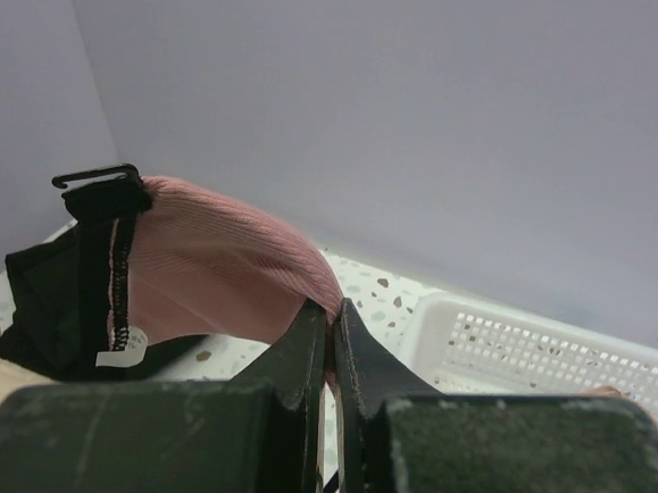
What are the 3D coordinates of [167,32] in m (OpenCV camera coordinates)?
(-0.217, -0.289, 0.605)

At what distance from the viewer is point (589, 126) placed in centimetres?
45.9

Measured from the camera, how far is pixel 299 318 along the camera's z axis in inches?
4.81

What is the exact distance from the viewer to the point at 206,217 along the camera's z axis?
143 millimetres

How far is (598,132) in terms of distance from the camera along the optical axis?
0.46 m

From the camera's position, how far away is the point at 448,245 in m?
0.64

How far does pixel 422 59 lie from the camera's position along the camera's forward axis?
19.21 inches

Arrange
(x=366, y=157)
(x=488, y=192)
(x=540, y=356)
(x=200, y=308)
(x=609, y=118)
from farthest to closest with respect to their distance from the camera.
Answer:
(x=366, y=157)
(x=488, y=192)
(x=540, y=356)
(x=609, y=118)
(x=200, y=308)

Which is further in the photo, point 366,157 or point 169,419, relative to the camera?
point 366,157

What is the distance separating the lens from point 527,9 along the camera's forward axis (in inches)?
16.48

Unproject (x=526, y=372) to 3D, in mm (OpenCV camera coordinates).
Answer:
(237, 150, 527)

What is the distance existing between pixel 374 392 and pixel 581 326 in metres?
0.66

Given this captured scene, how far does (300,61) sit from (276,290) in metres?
0.47

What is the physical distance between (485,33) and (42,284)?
1.964 ft

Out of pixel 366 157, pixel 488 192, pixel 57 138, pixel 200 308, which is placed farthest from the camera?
pixel 57 138

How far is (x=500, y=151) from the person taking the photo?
1.694ft

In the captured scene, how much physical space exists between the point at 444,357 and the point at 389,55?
365 millimetres

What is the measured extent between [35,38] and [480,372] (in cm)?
75.1

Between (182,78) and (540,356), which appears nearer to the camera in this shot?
(540,356)

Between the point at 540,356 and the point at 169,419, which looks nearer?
the point at 169,419

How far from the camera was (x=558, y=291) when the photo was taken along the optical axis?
1.988ft

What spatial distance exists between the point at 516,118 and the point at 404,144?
0.14m

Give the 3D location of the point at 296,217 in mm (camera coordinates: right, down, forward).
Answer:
(-53, -47, 726)
